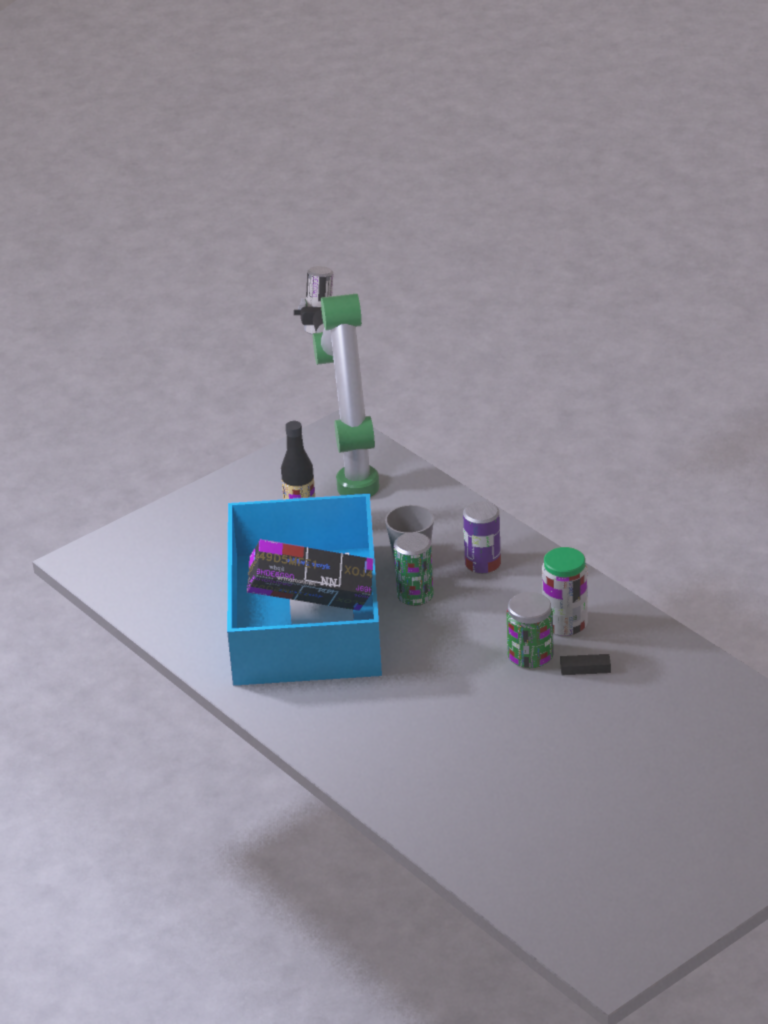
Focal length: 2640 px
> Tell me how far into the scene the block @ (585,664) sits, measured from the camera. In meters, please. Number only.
4.56
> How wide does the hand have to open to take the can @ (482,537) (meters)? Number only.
0.06
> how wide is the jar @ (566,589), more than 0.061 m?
Yep
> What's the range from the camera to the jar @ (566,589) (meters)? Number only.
4.59
